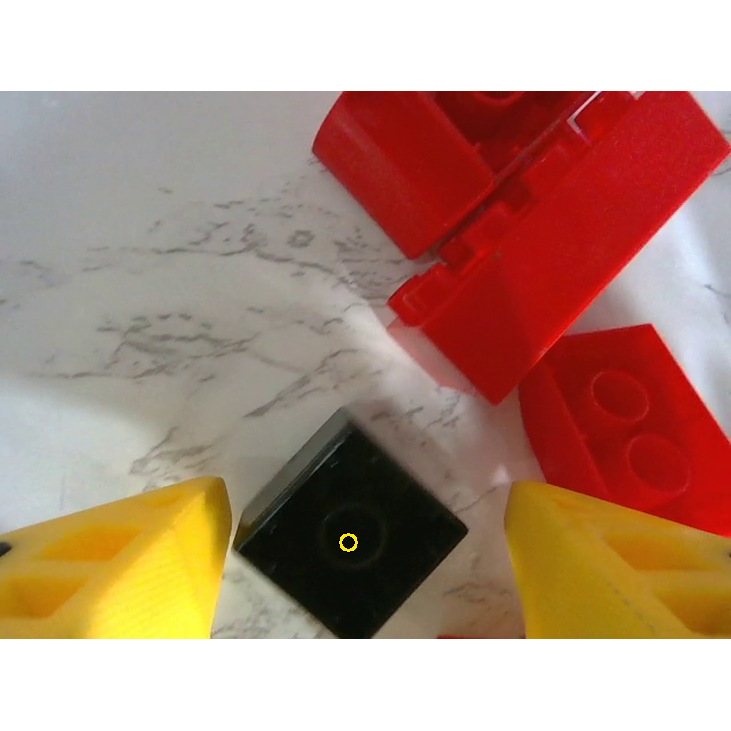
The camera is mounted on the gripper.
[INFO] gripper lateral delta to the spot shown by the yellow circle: 0.004 meters to the left
